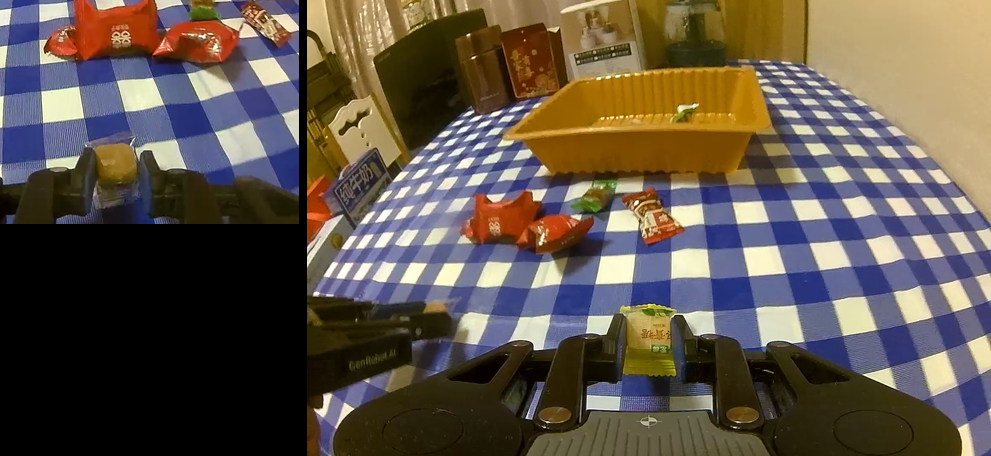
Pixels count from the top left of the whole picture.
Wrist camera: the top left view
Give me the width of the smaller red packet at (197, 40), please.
32 millimeters.

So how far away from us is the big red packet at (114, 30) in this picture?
229 millimeters.

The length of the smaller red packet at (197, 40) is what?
58 millimeters.

